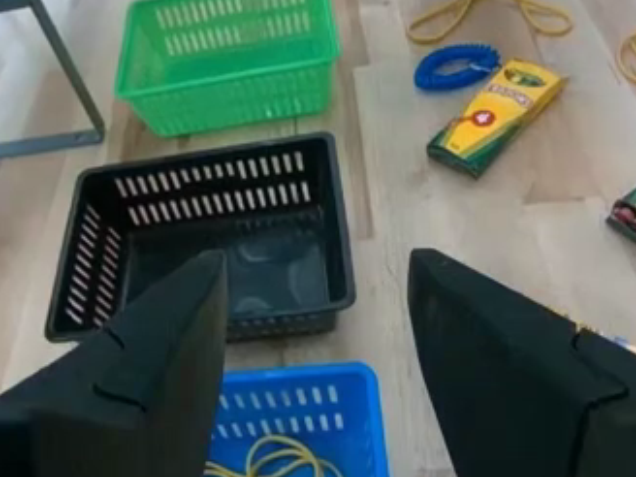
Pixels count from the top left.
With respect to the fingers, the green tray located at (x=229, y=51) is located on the left.
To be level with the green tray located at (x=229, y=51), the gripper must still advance 16 in.
